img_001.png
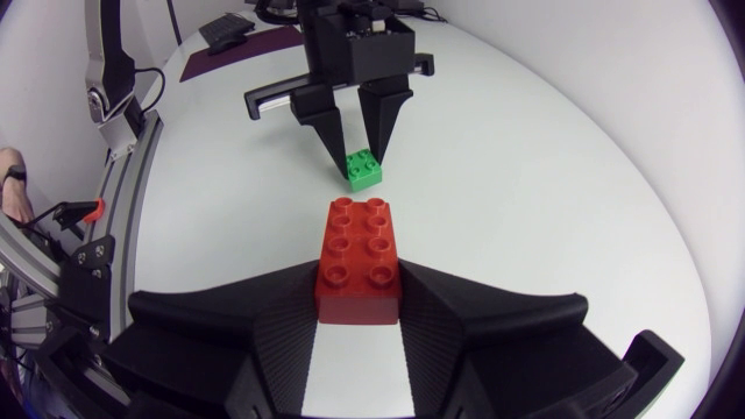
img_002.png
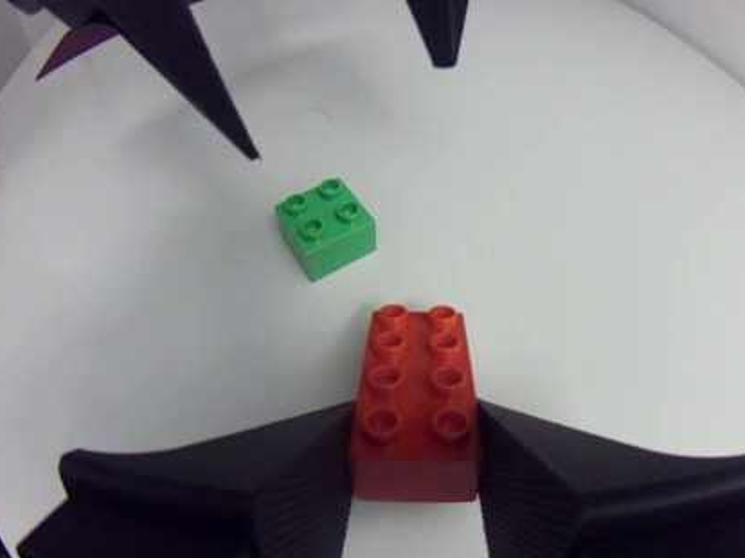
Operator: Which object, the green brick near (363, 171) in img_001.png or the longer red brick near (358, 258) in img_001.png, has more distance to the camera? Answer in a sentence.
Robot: Ranking the green brick near (363, 171) in img_001.png and the longer red brick near (358, 258) in img_001.png by depth, the farther comes out as the green brick.
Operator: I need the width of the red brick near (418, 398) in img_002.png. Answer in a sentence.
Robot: A grasp on the red brick near (418, 398) in img_002.png requires a jaw opening of about 3.2 cm.
